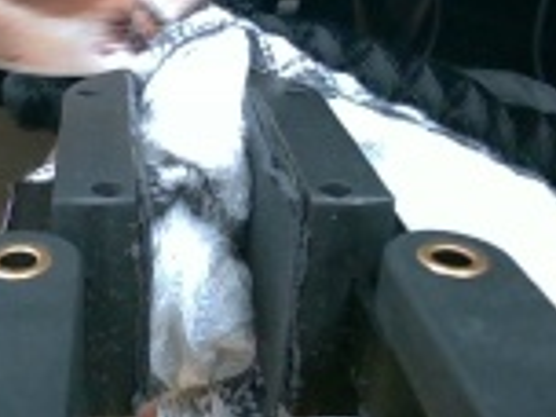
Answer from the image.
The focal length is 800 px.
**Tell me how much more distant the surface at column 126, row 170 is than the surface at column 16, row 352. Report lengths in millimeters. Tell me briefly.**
Just about 22 millimeters.

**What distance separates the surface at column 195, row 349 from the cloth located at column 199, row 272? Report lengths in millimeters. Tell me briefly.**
Close to 9 millimeters.

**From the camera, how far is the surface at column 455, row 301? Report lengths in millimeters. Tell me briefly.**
Maybe 71 millimeters.

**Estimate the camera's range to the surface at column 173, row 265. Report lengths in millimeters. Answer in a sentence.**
The depth is 95 millimeters.

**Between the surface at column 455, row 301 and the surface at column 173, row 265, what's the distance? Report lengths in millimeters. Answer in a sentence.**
The distance is about 37 millimeters.

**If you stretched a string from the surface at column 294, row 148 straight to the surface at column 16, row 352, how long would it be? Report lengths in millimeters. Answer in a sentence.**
My estimate is 41 millimeters.

